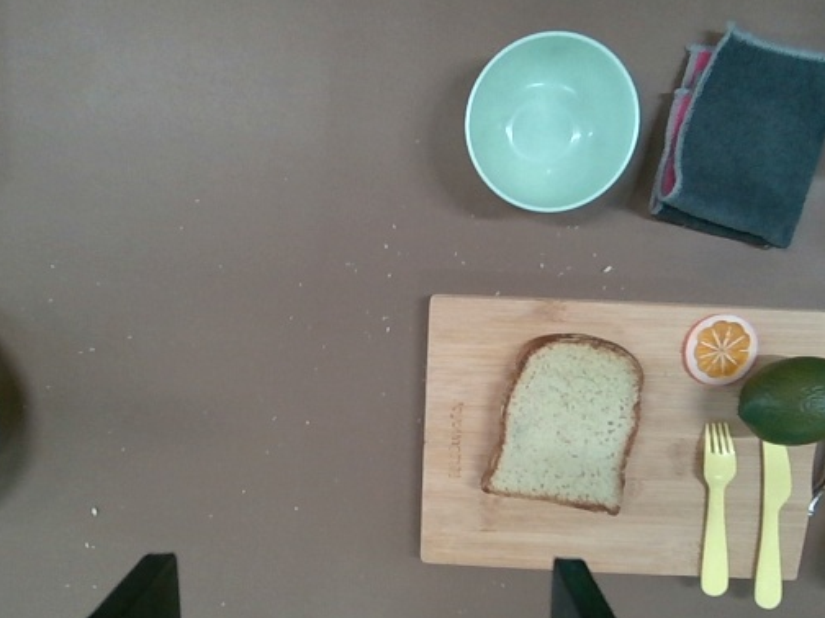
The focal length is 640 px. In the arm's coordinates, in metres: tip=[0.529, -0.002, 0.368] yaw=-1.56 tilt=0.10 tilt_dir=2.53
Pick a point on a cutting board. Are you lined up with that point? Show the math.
Cutting board: pixel (472, 527)
Spot straight below the gripper: (420, 328)
Offset right in the image ≈ 0.043 m
Offset up in the image ≈ -0.174 m
Image right, in the arm's axes = (cos(yaw), sin(yaw)) = (cos(-1.56), sin(-1.56)) = (0.011, -1.000)
Image up, in the arm's axes = (-sin(yaw), cos(yaw)) = (1.000, 0.011)
Move = offset right · image right + offset up · image up = 0.043 · (0.011, -1.000) + (-0.174) · (1.000, 0.011) = (-0.174, -0.045) m
New position = tip + move = (0.529, -0.002) + (-0.174, -0.045) = (0.355, -0.047) m
Length of the move = √((-0.174)² + (-0.045)²) = 0.180 m
Lined up (within 0.02 m)? 0.180 ≥ 0.02, so no
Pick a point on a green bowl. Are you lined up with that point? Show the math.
Green bowl: pixel (552, 103)
Spot straight below the gripper: (420, 328)
Offset right in the image ≈ 0.100 m
Offset up in the image ≈ 0.173 m
Image right, in the arm's axes = (cos(yaw), sin(yaw)) = (cos(-1.56), sin(-1.56)) = (0.011, -1.000)
Image up, in the arm's axes = (-sin(yaw), cos(yaw)) = (1.000, 0.011)
Move = offset right · image right + offset up · image up = 0.100 · (0.011, -1.000) + 0.173 · (1.000, 0.011) = (0.174, -0.098) m
New position = tip + move = (0.529, -0.002) + (0.174, -0.098) = (0.703, -0.100) m
Length of the move = √(0.174² + (-0.098)²) = 0.200 m
Lined up (within 0.02 m)? 0.200 ≥ 0.02, so no
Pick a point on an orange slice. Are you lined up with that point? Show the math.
Orange slice: pixel (721, 352)
Spot straight below the gripper: (420, 328)
Offset right in the image ≈ 0.239 m
Offset up in the image ≈ -0.017 m
Image right, in the arm's axes = (cos(yaw), sin(yaw)) = (cos(-1.56), sin(-1.56)) = (0.011, -1.000)
Image up, in the arm's axes = (-sin(yaw), cos(yaw)) = (1.000, 0.011)
Move = offset right · image right + offset up · image up = 0.239 · (0.011, -1.000) + (-0.017) · (1.000, 0.011) = (-0.014, -0.239) m
New position = tip + move = (0.529, -0.002) + (-0.014, -0.239) = (0.515, -0.241) m
Length of the move = √((-0.014)² + (-0.239)²) = 0.239 m
Lined up (within 0.02 m)? 0.239 ≥ 0.02, so no
